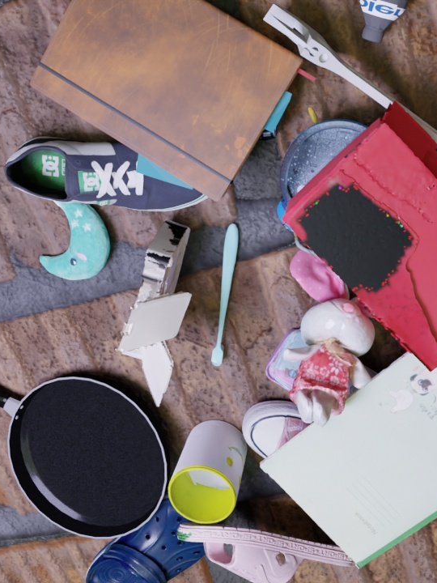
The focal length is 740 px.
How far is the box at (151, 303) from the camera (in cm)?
80.1
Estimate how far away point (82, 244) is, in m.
0.860
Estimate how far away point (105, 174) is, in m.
0.769
